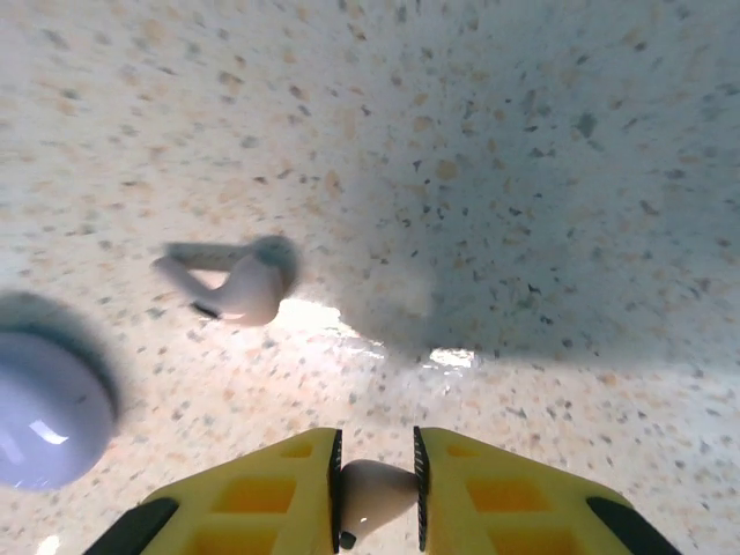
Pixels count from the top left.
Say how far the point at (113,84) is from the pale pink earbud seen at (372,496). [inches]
4.0 in
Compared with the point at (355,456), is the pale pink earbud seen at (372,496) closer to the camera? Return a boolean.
true
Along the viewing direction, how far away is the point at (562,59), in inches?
3.2 in
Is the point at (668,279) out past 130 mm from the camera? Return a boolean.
false
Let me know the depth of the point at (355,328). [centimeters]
11.1 cm
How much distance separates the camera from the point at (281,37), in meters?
0.088 m
